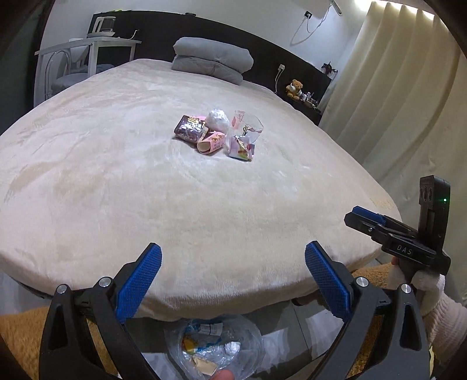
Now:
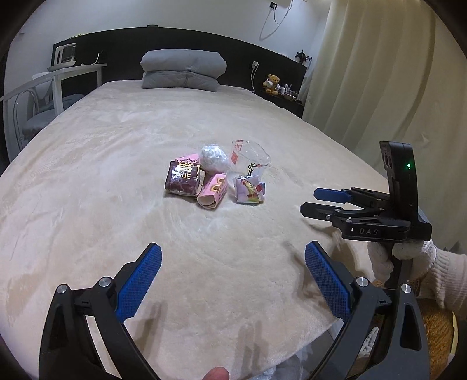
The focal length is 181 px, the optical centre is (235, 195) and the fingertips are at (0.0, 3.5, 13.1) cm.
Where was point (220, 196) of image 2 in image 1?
[215, 146]
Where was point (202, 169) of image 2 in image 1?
[206, 125]
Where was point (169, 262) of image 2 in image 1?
[160, 171]
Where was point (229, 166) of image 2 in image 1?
[229, 127]
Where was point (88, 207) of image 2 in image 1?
[111, 132]
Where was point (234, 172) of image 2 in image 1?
[232, 133]
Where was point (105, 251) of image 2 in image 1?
[115, 156]
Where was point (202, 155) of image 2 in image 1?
[208, 115]
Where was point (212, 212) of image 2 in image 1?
[206, 156]
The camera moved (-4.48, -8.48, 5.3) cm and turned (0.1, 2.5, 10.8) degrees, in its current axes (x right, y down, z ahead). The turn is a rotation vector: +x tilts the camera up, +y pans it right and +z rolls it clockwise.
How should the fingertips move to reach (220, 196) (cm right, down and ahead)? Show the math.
Match in image 1: (215, 146)
Lens distortion: small
With the camera's turn undone = (215, 146) rotated by (-0.1, -2.5, -10.8) degrees = (198, 151)
Disparity in y = 151 − 196 = -45 px
Pixels from centre = 151 − 195 = -44 px
Depth = (focal length × move down − pixels from centre × move ahead) ÷ disparity = (181 × (-8.48) − (-44) × 5.3) ÷ (-45) = (-1534.88 − (-233.2)) ÷ (-45) = -1301.68 ÷ (-45) = 28.9 cm
Right of the camera = (x − centre x) × depth ÷ focal length = (220 − 235) × 28.9 ÷ 181 = -2.4 cm
Down from the camera = (y − centre y) × depth ÷ focal length = (196 − 195) × 28.9 ÷ 181 = 0.2 cm
Offset = (right, down, depth) − fingertips = (-2.4, 0.2, 28.9) − (0.0, 3.5, 13.1) = (-2.4, -3.3, 15.8) cm
Between the fingers? no
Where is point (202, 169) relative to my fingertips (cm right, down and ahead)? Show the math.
Match in image 1: (206, 125)
Lens distortion: too large to triangulate
Estimated depth ≈ 30.3 cm
Right of the camera = (x − centre x) × depth ÷ focal length = (202 − 235) × 30.3 ÷ 181 = -5.5 cm
Down from the camera = (y − centre y) × depth ÷ focal length = (169 − 195) × 30.3 ÷ 181 = -4.4 cm
Offset = (right, down, depth) − fingertips = (-5.5, -4.4, 30.3) − (0.0, 3.5, 13.1) = (-5.5, -7.9, 17.2) cm
Between the fingers? no
